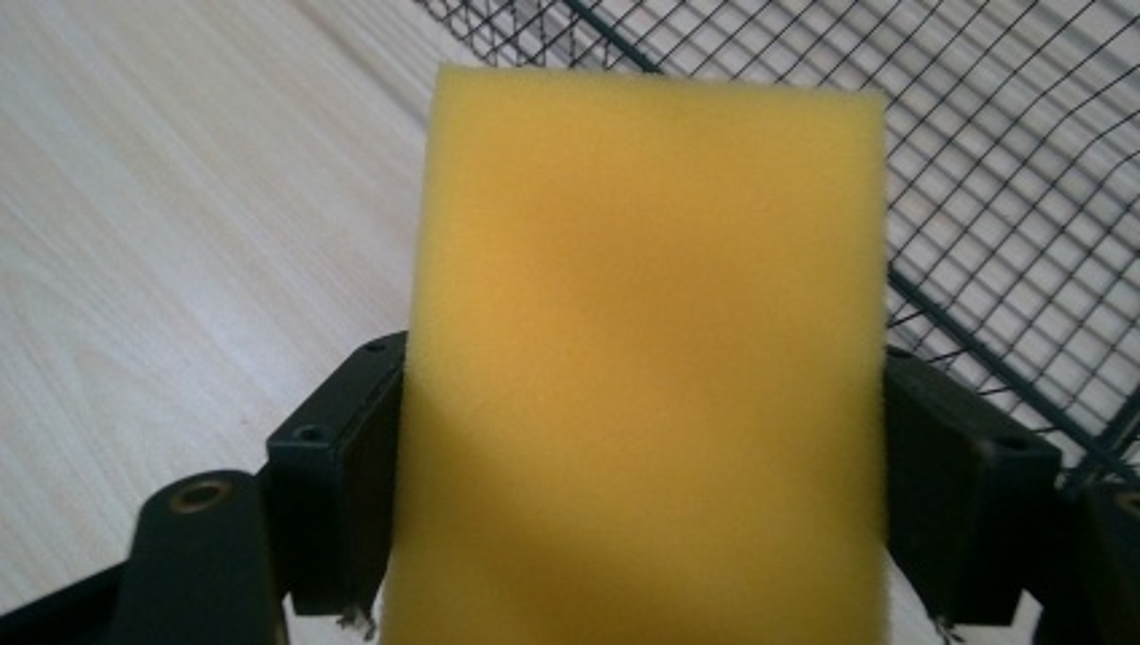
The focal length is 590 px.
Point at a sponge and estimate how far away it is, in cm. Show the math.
Pixel: (638, 477)
Opposite edges: (410, 356), (880, 356)
Size in pixels = 880 - 410 = 470 px
True size ~ 6.6 cm
Depth = focal length * true size / size in pixels = 590 * 6.6 / 470 = 8.3 cm
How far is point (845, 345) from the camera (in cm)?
8.2
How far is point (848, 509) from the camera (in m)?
0.080
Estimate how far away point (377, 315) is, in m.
0.213
